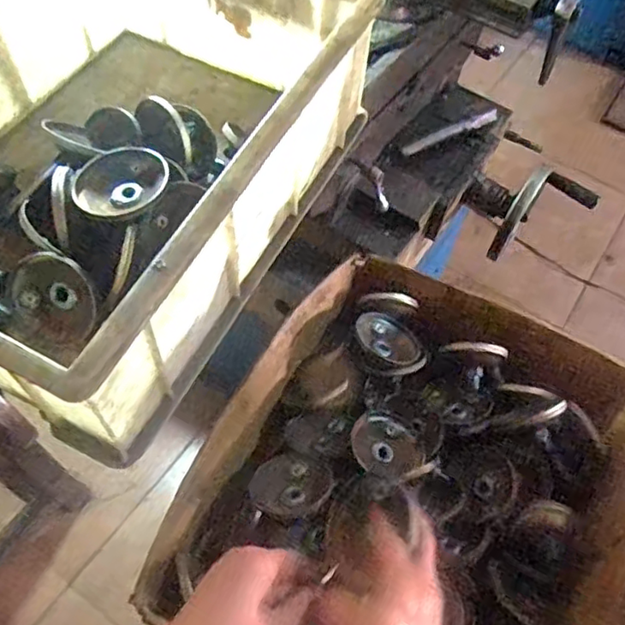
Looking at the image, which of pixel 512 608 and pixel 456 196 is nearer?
pixel 512 608

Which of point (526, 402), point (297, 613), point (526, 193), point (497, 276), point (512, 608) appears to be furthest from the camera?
point (497, 276)

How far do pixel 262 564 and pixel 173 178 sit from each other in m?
0.335

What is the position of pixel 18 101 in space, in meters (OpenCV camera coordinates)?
(-0.309, -0.222, 0.641)

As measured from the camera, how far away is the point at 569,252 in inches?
70.75

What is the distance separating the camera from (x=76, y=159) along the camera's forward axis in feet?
1.819

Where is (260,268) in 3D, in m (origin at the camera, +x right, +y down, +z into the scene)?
(-0.048, -0.041, 0.567)

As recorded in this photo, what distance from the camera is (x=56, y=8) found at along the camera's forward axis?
2.094 feet

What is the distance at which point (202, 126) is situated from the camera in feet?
2.003

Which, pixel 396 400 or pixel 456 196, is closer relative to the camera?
pixel 396 400

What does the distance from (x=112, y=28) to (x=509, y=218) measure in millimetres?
560

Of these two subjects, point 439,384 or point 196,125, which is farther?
point 439,384

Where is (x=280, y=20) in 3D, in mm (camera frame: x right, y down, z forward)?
(-33, -299, 619)

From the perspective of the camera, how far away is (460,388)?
2.229 feet

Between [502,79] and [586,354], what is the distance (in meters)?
1.724

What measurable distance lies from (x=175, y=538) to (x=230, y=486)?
9.3 cm

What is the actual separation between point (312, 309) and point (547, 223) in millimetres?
1343

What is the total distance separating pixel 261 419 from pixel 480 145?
548mm

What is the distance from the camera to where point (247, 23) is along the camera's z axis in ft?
2.105

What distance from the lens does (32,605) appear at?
49.13 inches

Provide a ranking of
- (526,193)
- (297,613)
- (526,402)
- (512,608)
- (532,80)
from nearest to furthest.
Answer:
(297,613)
(512,608)
(526,402)
(526,193)
(532,80)

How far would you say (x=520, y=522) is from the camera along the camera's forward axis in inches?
23.57

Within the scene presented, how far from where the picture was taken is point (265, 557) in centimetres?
38.5
